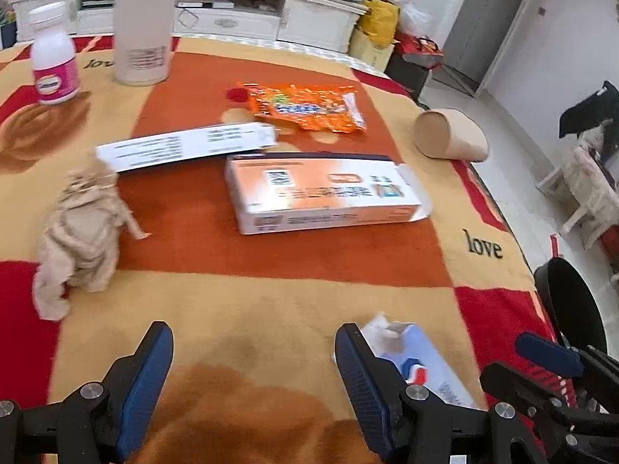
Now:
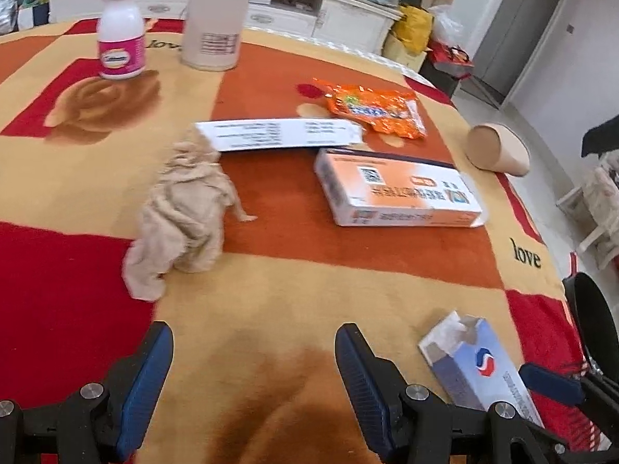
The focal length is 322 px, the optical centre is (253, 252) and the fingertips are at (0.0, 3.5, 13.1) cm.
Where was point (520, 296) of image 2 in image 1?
[473, 292]
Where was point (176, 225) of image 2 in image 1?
[67, 250]
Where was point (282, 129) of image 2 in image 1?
[182, 141]
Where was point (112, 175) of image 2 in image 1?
[34, 202]
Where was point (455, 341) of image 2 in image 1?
[385, 350]
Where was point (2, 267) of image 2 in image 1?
out of view
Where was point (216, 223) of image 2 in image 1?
[110, 244]
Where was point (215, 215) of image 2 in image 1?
[108, 236]
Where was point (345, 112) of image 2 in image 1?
[269, 114]
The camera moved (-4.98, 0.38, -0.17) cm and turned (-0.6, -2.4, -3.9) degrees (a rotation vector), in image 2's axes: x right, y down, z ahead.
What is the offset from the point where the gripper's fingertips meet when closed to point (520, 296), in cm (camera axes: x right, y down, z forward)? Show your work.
Match in image 1: (473, 292)
Lens distortion: too large to triangulate
Estimated depth ~ 20.5 cm
Right of the camera ~ 23.1 cm
Down from the camera ~ 3.8 cm
From the fingertips = (right, down, depth) - fingertips = (23.1, 3.8, 20.5) - (0.0, 3.5, 13.1) = (23.1, 0.3, 7.4) cm
Is that point where the fingertips would close? no
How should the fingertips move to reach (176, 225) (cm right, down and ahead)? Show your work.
Match in image 1: (67, 250)
Lens distortion: too large to triangulate
Estimated depth ~ 14.8 cm
Right of the camera = (x - centre x) * depth / focal length = (176 - 253) * 14.8 / 322 = -3.5 cm
Down from the camera = (y - centre y) * depth / focal length = (225 - 252) * 14.8 / 322 = -1.2 cm
From the fingertips = (right, down, depth) - fingertips = (-3.5, -1.2, 14.8) - (0.0, 3.5, 13.1) = (-3.5, -4.7, 1.7) cm
Is that point where the fingertips would close? no
